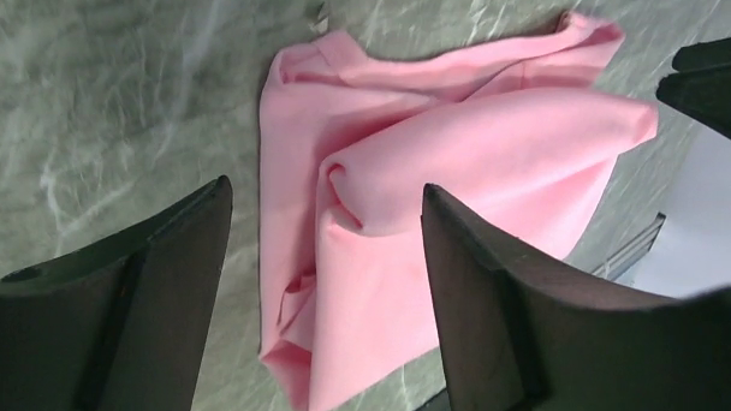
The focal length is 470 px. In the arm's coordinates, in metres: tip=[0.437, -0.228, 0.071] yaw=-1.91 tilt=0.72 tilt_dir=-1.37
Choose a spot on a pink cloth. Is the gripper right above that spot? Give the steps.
Pink cloth: at (499, 121)
Going straight down, the gripper lands at: (246, 122)
Error right in the picture: about 0.112 m
Error up in the picture: about -0.018 m
Picture right, in the arm's axes = (cos(yaw), sin(yaw)) = (cos(-1.91), sin(-1.91)) = (-0.333, -0.943)
Picture up, in the arm's axes = (-sin(yaw), cos(yaw)) = (0.943, -0.333)
Move = error right * picture right + error up * picture up = 0.112 * (-0.333, -0.943) + (-0.018) * (0.943, -0.333) = (-0.054, -0.100) m
Goal = tip + move = (0.437, -0.228) + (-0.054, -0.100) = (0.383, -0.328) m
Length of the move = sqrt((-0.054)^2 + (-0.100)^2) = 0.114 m
Lined up (within 0.02 m)? 0.114 >= 0.02, so no
